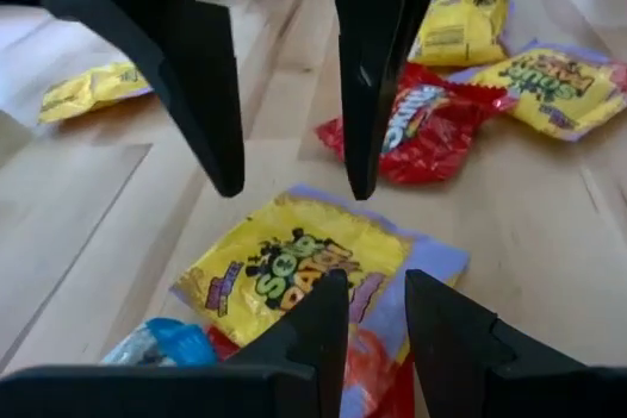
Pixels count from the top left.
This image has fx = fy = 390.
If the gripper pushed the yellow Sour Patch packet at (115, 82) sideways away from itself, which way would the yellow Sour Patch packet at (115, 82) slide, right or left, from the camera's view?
Left
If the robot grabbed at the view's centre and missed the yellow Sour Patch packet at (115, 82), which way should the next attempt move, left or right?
Left
